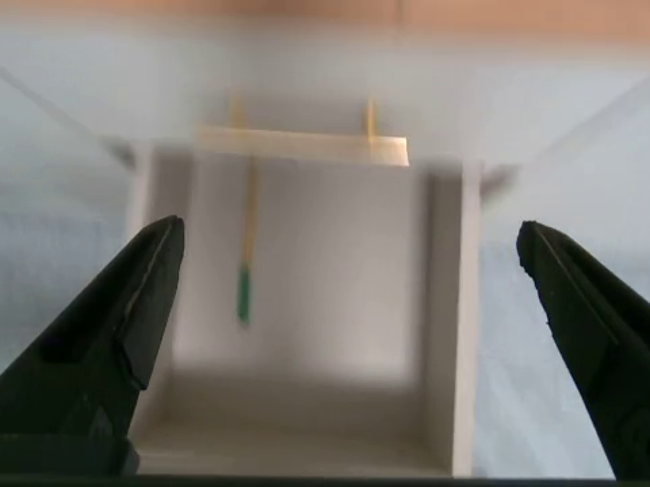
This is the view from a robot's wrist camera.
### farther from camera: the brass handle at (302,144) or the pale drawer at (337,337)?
pale drawer

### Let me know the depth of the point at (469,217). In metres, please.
0.440

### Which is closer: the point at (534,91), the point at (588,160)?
point at (534,91)

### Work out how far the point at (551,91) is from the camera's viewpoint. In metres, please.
0.263

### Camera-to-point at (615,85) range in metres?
0.252

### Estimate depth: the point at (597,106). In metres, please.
0.278

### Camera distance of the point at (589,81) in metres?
0.249

